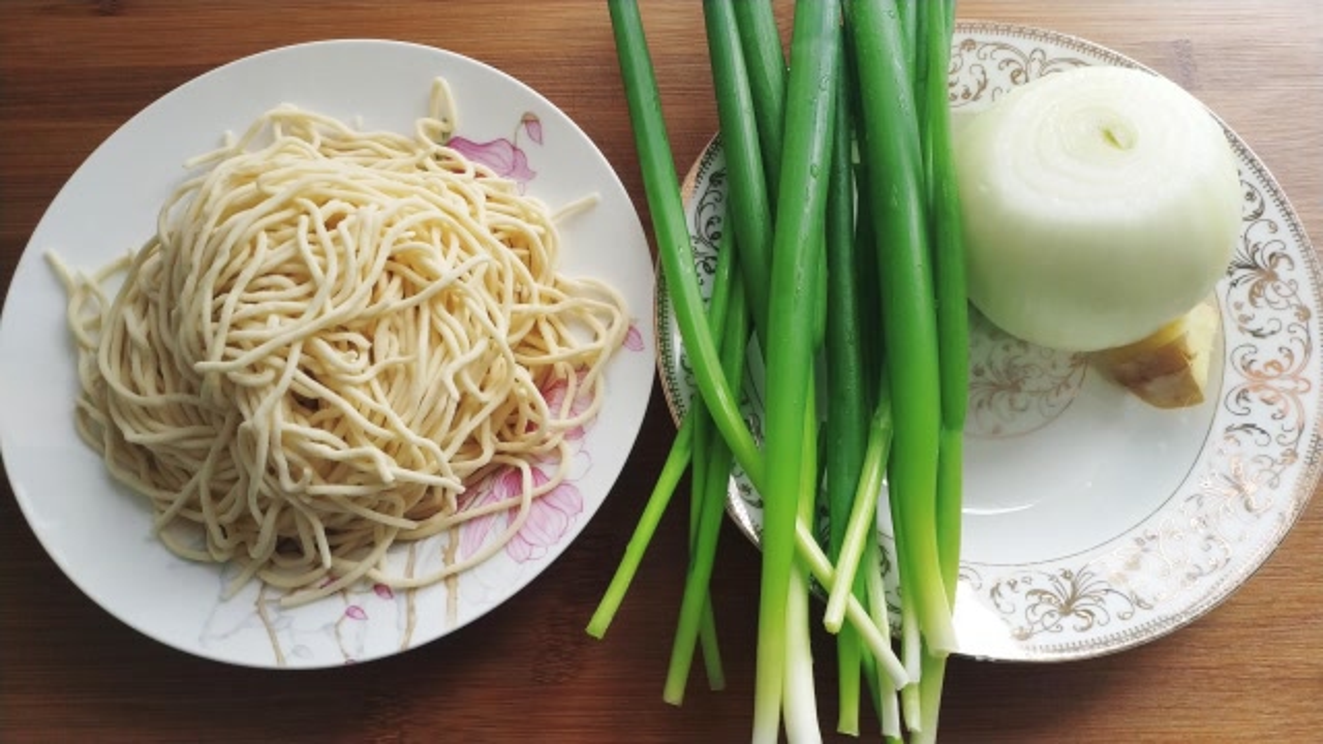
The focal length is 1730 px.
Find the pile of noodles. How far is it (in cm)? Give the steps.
Position in the image: (335, 352)
Endpoints: (79, 422), (604, 286)
Size in the image = √((604 − 79)² + (422 − 286)²) = 542 px
Actual size ≈ 16.9 cm
Depth = focal length × actual size / size in the image = 1730 × 16.9 / 542 = 53.9 cm
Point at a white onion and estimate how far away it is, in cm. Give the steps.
Position in the image: (1094, 207)
Endpoints: (974, 302), (1210, 114)
Size in the image = √((1210 − 974)² + (302 − 114)²) = 302 px
Actual size ≈ 9.0 cm
Depth = focal length × actual size / size in the image = 1730 × 9.0 / 302 = 51.6 cm
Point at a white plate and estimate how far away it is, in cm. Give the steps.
Position in the image: (1092, 447)
Endpoints: (720, 149), (1235, 583)
Size in the image = √((1235 − 720)² + (583 − 149)²) = 673 px
Actual size ≈ 21.2 cm
Depth = focal length × actual size / size in the image = 1730 × 21.2 / 673 = 54.5 cm
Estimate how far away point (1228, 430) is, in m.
0.544
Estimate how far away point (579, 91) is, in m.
0.614
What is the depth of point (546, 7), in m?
0.623
